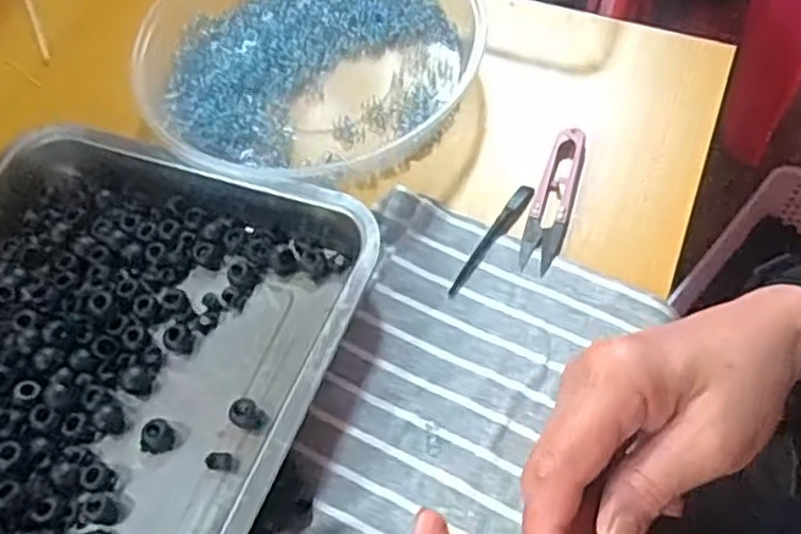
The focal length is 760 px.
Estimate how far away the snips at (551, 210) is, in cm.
46.9
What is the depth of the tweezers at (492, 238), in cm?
46.0
